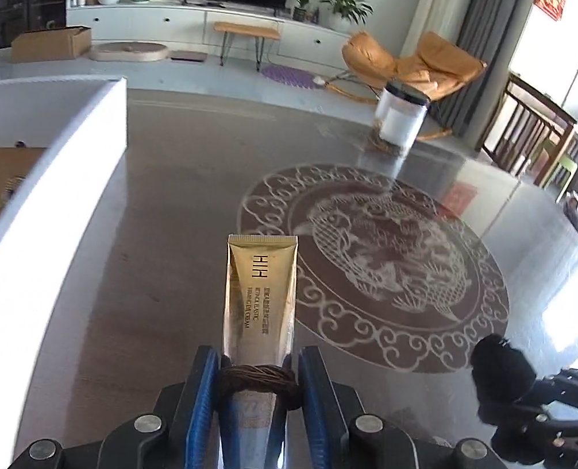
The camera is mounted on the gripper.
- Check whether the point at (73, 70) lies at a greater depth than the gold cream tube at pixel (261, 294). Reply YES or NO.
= YES
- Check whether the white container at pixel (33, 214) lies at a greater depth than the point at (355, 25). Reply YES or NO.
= NO
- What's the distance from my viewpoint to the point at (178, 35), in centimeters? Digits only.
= 241.2
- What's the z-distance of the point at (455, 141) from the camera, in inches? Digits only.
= 96.5
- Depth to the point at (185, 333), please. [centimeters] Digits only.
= 27.3
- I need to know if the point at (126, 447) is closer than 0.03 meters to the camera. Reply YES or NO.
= NO
